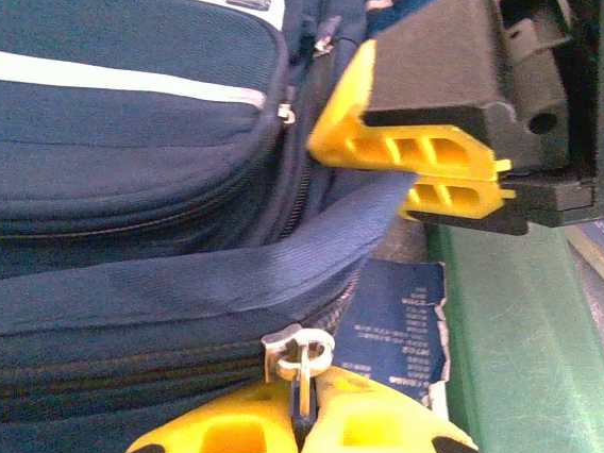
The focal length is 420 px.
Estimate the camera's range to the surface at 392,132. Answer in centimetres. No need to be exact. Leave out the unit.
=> 11
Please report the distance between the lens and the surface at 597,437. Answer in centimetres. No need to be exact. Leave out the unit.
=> 16
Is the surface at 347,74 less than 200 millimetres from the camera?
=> Yes
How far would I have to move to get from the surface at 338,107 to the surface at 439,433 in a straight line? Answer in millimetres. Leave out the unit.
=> 93
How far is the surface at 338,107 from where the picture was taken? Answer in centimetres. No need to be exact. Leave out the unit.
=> 13
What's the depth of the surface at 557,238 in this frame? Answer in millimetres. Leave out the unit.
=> 219
